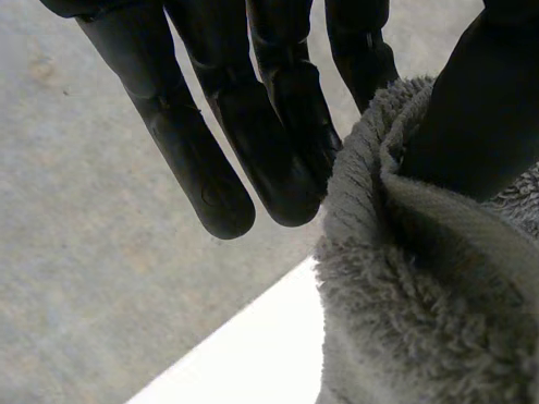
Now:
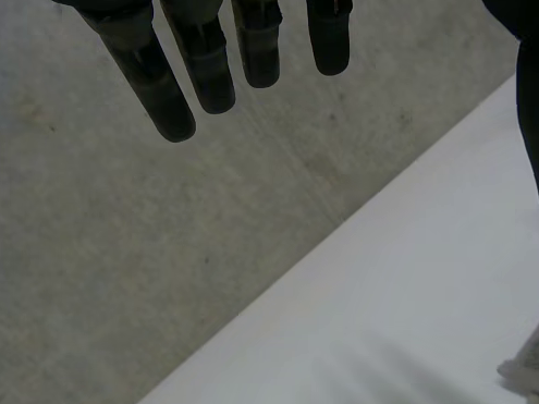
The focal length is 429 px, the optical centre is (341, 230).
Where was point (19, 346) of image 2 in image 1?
[15, 323]
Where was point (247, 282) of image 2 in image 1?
[261, 268]
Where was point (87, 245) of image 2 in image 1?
[94, 218]
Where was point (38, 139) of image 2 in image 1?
[49, 103]
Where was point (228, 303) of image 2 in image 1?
[240, 289]
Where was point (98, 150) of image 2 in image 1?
[111, 118]
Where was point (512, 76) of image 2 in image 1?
out of view
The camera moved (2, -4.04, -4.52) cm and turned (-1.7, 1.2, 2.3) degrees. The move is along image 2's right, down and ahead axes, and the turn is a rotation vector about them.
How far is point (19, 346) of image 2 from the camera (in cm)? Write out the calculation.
Same point in image 1: (15, 323)
Lens distortion: small
Without the rotation = (15, 323) rotated by (1.7, -1.2, -2.3) degrees = (7, 324)
Shift in y = 324 - 346 = -22 px
Pixels from centre = 324 - 230 = 94 px
Depth = (focal length * move down - pixels from centre * move ahead) / shift = (429 * (-4.04) - 94 * (-4.52)) / (-22) = (-1733.16 - (-424.88)) / (-22) = -1308.28 / (-22) = 59.5 cm
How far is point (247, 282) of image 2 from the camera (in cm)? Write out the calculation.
Same point in image 1: (261, 268)
Lens distortion: small
Without the rotation = (261, 268) rotated by (1.7, -1.2, -2.3) degrees = (253, 259)
Shift in y = 259 - 282 = -23 px
Pixels from centre = 259 - 230 = 29 px
Depth = (focal length * move down - pixels from centre * move ahead) / shift = (429 * (-4.04) - 29 * (-4.52)) / (-23) = (-1733.16 - (-131.08)) / (-23) = -1602.08 / (-23) = 69.7 cm
